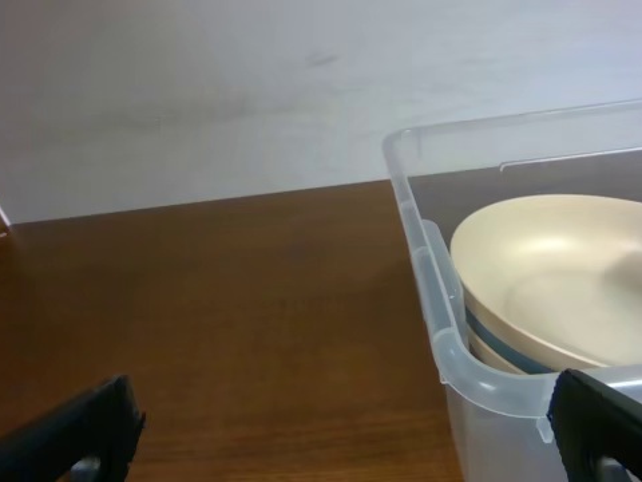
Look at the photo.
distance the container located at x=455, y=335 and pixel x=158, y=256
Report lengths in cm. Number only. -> 44.2
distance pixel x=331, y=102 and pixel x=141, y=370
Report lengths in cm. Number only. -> 38.6
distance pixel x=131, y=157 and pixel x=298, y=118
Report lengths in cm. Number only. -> 24.6
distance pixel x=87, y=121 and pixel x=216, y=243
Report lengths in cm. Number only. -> 26.4
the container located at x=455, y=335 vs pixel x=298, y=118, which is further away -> pixel x=298, y=118
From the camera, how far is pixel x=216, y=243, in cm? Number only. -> 53.1
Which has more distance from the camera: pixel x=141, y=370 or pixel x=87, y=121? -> pixel x=87, y=121
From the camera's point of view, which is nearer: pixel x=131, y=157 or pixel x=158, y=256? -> pixel x=158, y=256
